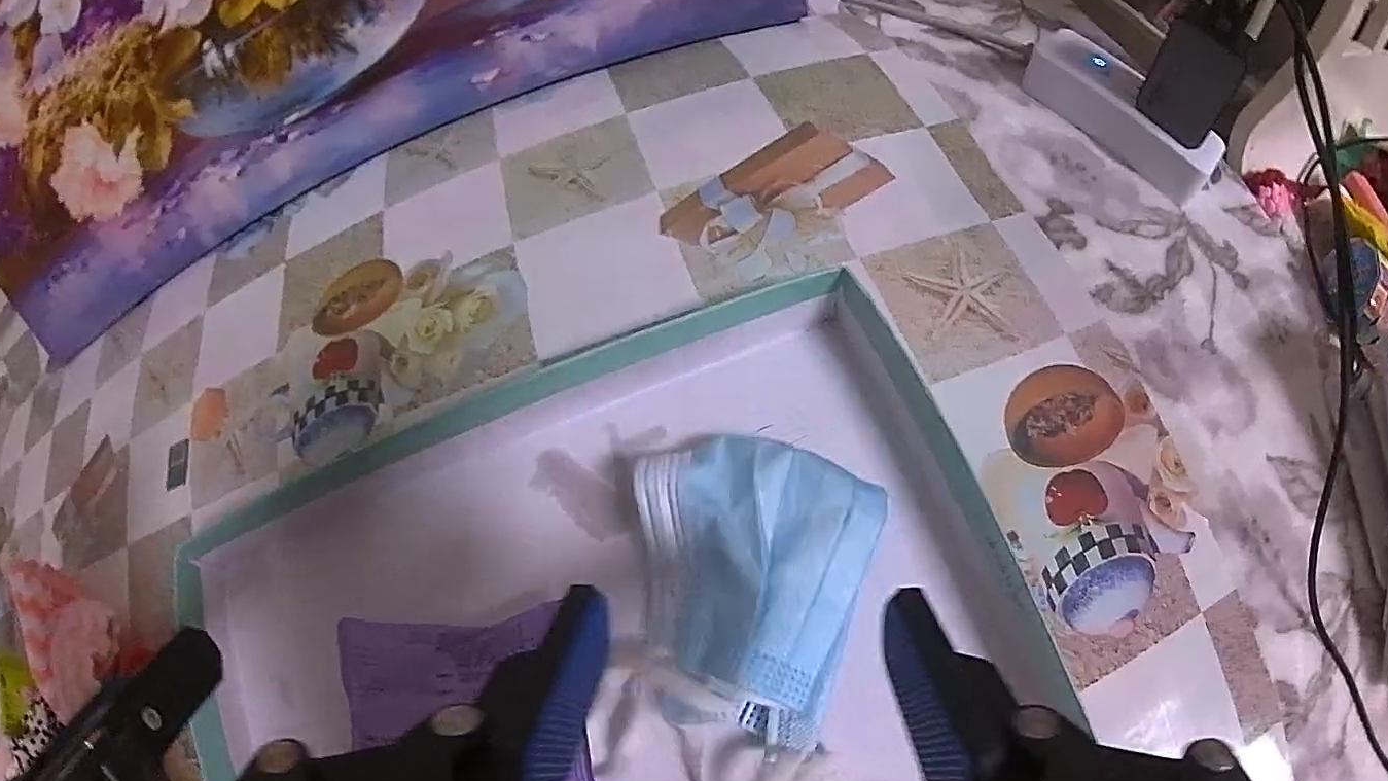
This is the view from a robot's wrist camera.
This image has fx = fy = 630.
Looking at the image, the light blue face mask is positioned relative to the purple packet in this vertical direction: up.
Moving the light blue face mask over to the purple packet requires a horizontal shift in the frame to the left.
